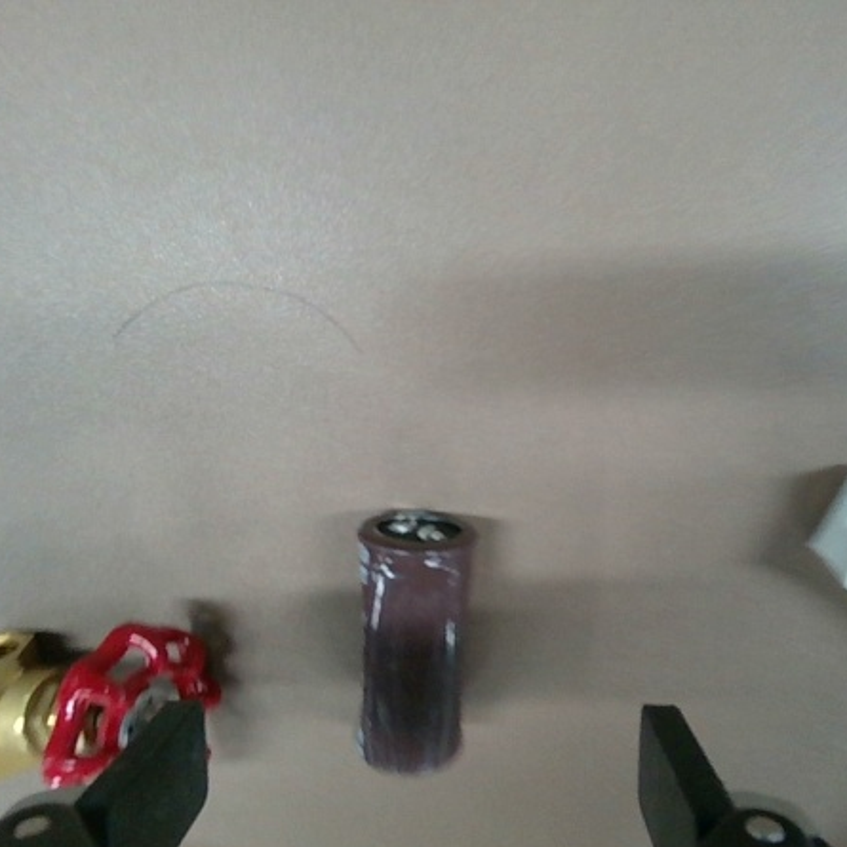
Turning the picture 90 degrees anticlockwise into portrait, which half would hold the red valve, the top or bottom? bottom
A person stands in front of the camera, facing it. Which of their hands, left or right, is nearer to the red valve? right
